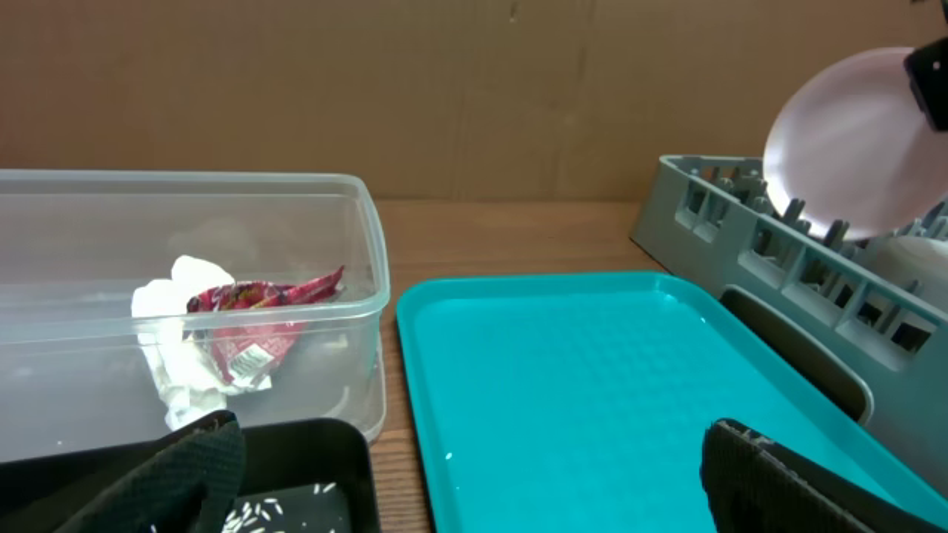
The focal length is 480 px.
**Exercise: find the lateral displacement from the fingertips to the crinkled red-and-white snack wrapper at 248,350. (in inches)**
4.3 left

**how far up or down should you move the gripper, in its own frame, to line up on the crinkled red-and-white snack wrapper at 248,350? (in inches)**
2.6 down

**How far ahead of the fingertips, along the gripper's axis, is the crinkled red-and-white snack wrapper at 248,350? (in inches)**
4.7

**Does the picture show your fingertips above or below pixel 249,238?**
below

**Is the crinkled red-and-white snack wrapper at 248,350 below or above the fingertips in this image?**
above

